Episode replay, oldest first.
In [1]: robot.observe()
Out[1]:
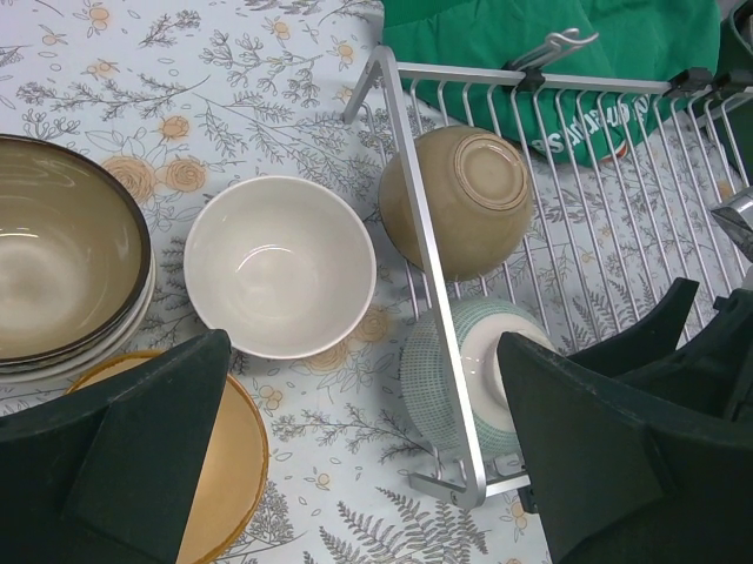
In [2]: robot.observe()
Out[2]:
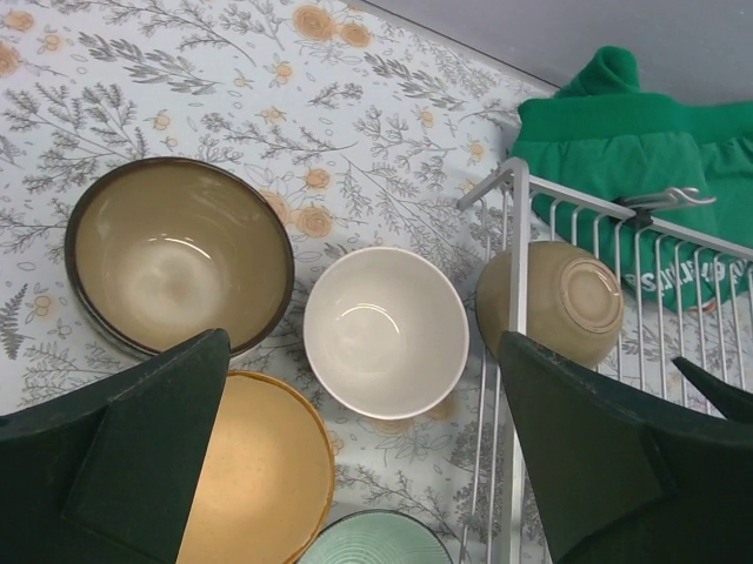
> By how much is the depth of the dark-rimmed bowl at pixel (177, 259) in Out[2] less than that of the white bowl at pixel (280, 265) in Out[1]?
5.7 cm.
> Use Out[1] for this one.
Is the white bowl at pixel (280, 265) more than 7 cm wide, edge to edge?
Yes.
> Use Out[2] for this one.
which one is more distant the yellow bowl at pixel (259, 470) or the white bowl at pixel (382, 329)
The white bowl.
